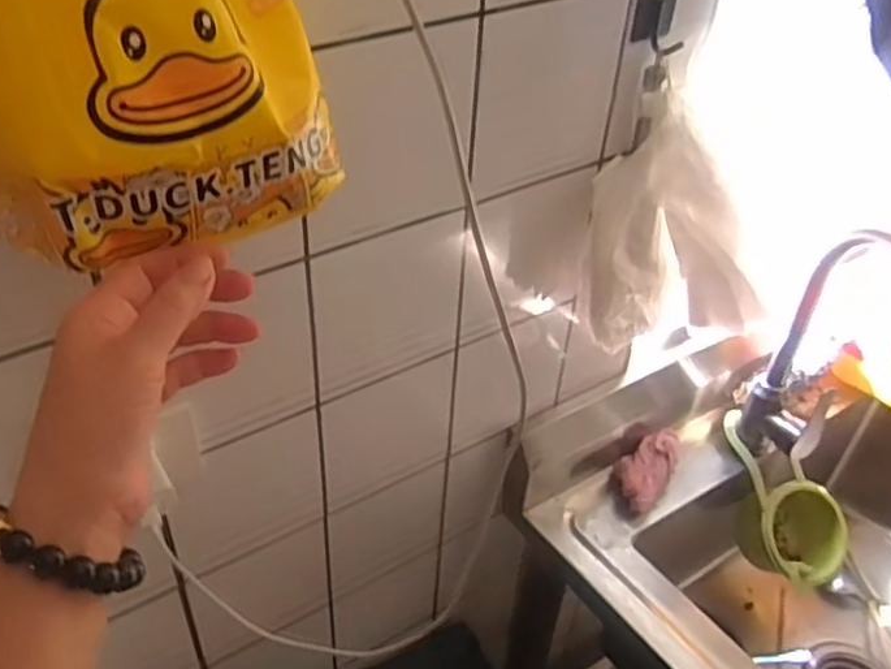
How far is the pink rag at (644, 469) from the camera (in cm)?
90.2
